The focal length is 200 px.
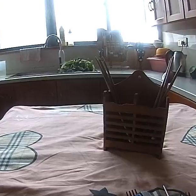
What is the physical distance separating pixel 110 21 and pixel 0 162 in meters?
2.21

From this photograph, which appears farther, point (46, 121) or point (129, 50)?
point (129, 50)

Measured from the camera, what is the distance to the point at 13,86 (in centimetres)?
151.3

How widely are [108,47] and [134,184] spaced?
5.705 ft

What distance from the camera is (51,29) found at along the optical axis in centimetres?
217.8

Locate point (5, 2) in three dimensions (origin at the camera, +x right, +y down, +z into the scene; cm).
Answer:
(-103.3, -123.1, 203.8)

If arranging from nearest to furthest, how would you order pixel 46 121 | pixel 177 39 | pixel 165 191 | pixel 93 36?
pixel 165 191, pixel 46 121, pixel 177 39, pixel 93 36

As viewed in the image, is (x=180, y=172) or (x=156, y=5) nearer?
(x=180, y=172)

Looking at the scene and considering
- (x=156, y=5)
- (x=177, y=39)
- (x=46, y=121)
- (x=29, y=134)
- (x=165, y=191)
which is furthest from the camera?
(x=177, y=39)

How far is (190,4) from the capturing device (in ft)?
4.02

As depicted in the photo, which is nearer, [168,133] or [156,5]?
[168,133]

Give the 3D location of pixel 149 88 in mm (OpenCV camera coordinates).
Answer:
(125, -26, 468)

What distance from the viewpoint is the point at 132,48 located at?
78.62 inches

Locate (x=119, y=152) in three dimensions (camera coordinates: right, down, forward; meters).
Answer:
(0.053, 0.124, 0.450)

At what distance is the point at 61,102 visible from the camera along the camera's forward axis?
160.6cm

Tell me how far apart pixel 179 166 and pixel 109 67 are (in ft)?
5.46

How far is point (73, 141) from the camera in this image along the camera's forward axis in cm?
49.3

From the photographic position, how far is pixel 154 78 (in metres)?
1.45

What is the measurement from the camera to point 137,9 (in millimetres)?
2204

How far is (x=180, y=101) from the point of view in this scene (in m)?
1.04

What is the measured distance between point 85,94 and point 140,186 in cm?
132.3

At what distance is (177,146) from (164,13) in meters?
1.51

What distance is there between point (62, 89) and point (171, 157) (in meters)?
1.26
